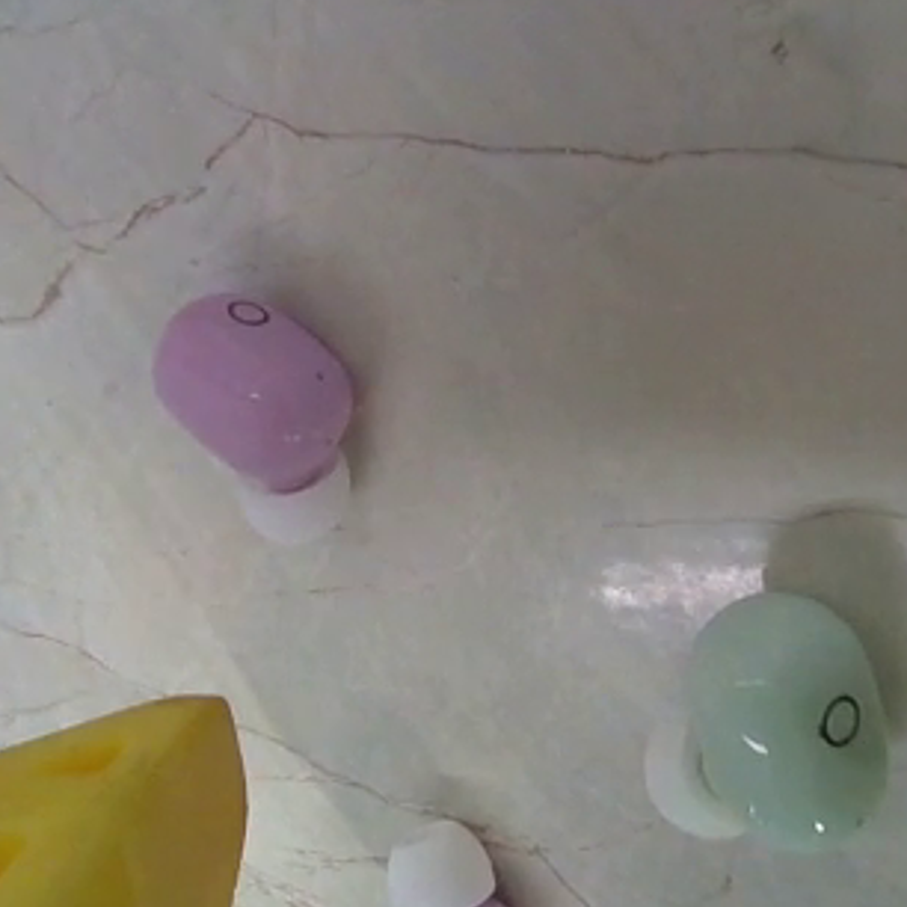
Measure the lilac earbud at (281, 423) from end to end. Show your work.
Real size ≈ 2.7 cm
Edge pixels: (194, 303), (344, 509)
Size in the image = √((344 - 194)² + (509 - 303)²) = 255 px
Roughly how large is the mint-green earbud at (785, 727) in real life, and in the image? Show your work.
Real size ≈ 2.1 cm
Edge pixels: (753, 829), (823, 609)
Size in the image = √((823 - 753)² + (829 - 609)²) = 231 px
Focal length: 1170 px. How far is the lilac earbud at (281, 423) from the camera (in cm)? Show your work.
Depth = focal length × real size / size in the image = 1170 × 2.7 / 255 = 12.4 cm
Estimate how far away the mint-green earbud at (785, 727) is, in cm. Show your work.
Depth = focal length × real size / size in the image = 1170 × 2.1 / 231 = 10.6 cm
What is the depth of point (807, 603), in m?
0.101
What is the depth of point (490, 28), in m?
0.101
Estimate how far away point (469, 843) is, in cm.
13.3
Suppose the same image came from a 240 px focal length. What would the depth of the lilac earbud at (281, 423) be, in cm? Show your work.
Depth = focal length × real size / size in the image = 240 × 2.7 / 255 = 2.5 cm
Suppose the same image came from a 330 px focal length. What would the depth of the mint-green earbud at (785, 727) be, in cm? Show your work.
Depth = focal length × real size / size in the image = 330 × 2.1 / 231 = 3.0 cm
